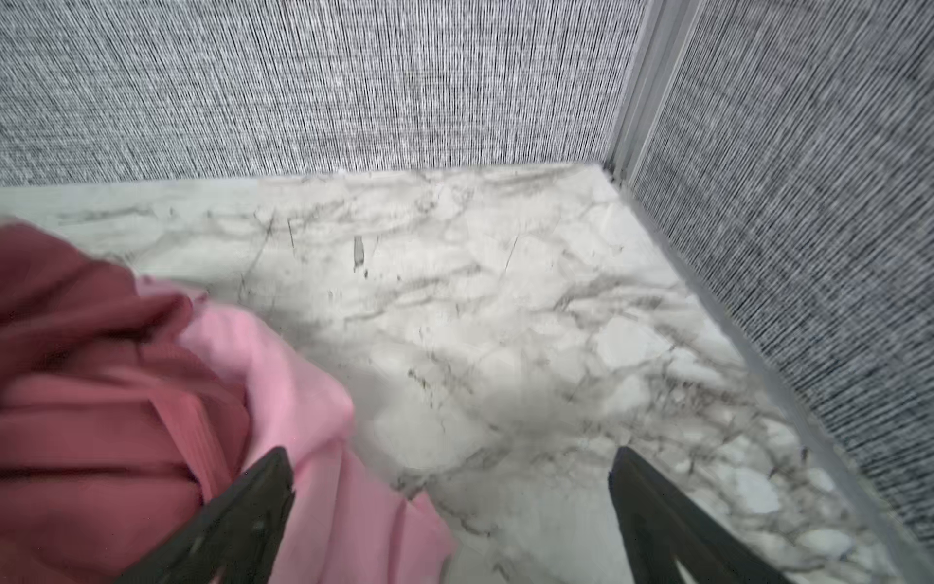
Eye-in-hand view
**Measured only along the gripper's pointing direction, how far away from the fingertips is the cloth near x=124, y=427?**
0.6 inches.

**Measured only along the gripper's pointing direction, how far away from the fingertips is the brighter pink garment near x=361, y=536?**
0.9 inches.

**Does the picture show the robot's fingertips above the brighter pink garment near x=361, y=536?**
Yes.

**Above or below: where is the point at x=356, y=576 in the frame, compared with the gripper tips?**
Below.

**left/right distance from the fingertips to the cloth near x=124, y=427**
Left 4.3 inches.

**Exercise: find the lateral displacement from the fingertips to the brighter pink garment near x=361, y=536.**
Left 1.6 inches.

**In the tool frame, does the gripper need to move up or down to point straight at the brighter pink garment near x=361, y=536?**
Down.

